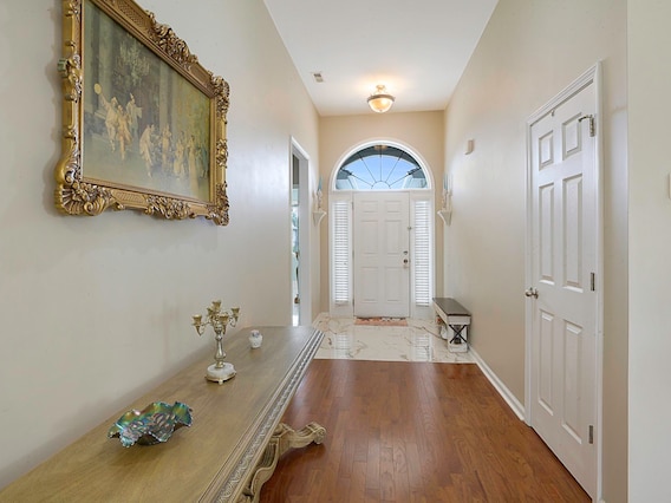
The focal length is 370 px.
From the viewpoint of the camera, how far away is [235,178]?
238 cm

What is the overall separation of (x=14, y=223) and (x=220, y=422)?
0.78m

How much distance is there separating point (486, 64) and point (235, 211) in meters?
2.82

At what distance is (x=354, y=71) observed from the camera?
4.41 m

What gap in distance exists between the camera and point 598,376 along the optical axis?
178cm

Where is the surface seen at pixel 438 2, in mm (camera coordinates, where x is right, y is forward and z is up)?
(869, 3152, 2093)

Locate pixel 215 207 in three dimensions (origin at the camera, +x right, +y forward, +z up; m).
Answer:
(-0.64, 1.98, 0.24)

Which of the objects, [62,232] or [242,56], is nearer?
[62,232]

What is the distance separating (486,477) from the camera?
6.61ft

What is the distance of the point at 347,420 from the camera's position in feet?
8.74

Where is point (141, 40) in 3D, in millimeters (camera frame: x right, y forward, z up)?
(-719, 1370, 779)

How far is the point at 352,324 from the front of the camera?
567 cm

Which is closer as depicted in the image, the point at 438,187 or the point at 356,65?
the point at 356,65

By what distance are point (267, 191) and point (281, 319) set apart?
3.87ft

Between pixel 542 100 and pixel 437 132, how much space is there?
3.69m

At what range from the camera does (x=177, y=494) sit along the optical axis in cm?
83

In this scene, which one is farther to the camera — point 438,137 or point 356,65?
point 438,137

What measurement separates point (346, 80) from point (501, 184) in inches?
99.3

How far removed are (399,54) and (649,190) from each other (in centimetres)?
316

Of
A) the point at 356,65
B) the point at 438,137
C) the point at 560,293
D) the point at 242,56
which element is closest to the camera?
the point at 560,293

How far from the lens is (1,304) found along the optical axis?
90cm

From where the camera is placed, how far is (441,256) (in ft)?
19.5

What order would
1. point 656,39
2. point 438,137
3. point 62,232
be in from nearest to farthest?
point 62,232
point 656,39
point 438,137
